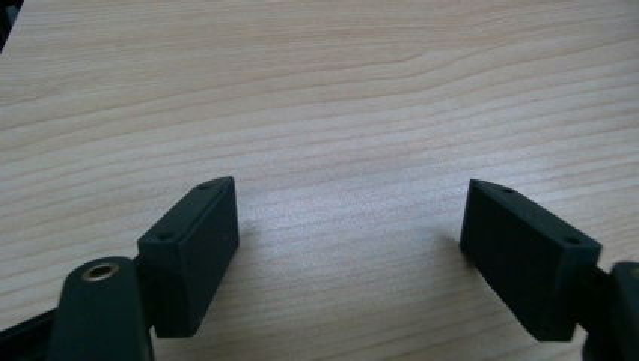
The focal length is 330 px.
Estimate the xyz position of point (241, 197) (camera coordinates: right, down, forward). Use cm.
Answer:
(-2.7, 0.6, 11.6)

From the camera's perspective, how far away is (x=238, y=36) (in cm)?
15.4

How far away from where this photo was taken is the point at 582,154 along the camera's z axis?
0.408ft

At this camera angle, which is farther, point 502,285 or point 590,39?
point 590,39

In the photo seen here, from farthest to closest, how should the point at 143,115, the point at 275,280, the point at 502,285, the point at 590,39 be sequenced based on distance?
the point at 590,39
the point at 143,115
the point at 275,280
the point at 502,285

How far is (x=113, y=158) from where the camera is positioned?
0.12 m

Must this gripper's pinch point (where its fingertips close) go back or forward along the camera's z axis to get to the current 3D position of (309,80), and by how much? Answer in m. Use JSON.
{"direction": "forward", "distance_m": 0.028}

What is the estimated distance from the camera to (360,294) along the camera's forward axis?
10.0 cm

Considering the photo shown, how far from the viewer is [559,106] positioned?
13.5 cm

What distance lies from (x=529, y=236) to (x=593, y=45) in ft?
0.46

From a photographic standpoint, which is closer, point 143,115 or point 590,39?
point 143,115

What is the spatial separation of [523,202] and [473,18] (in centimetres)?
12.3

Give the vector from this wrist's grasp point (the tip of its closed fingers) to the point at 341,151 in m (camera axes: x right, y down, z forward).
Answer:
(-0.001, -0.019, 0.011)

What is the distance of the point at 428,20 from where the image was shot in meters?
0.16

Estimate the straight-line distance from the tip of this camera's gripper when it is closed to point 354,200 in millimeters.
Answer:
3

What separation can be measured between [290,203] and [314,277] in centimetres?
2.7

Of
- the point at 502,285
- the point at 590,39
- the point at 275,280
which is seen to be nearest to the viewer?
the point at 502,285

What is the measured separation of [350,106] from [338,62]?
0.03 metres

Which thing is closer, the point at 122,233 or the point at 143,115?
the point at 122,233

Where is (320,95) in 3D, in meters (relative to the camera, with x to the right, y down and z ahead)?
(0.000, -0.036, 0.137)

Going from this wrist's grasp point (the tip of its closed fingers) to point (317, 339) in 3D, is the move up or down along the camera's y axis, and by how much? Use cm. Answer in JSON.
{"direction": "down", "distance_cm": 3.8}

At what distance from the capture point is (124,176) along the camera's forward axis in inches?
4.67

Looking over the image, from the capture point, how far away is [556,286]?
64mm

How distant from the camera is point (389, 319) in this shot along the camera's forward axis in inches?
3.82

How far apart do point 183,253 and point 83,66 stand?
0.430ft

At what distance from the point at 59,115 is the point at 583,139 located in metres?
0.21

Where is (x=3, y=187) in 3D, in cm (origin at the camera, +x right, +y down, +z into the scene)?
(-11.3, 0.2, 11.6)
